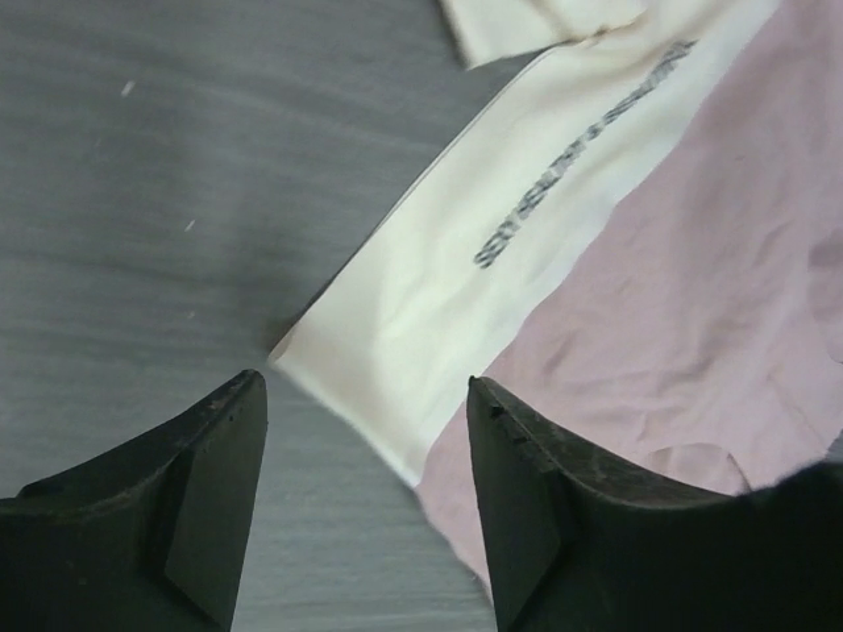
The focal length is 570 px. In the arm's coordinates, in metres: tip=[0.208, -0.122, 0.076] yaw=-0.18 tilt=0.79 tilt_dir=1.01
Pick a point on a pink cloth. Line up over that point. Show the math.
Pink cloth: at (748, 266)
Where the gripper would land: (304, 343)
Gap right in the picture: about 0.220 m
Gap up in the picture: about 0.024 m
Picture right, in the arm's axes = (cos(yaw), sin(yaw)) = (cos(-0.18), sin(-0.18)) = (0.984, -0.179)
Picture up, in the arm's axes = (-sin(yaw), cos(yaw)) = (0.179, 0.984)
Move = gap right * picture right + gap up * picture up = 0.220 * (0.984, -0.179) + 0.024 * (0.179, 0.984) = (0.221, -0.016) m
Target = tip + move = (0.208, -0.122) + (0.221, -0.016) = (0.429, -0.138) m
Length of the move = sqrt(0.221^2 + (-0.016)^2) = 0.222 m
Lined up already (within 0.02 m)? 0.222 >= 0.02, so no
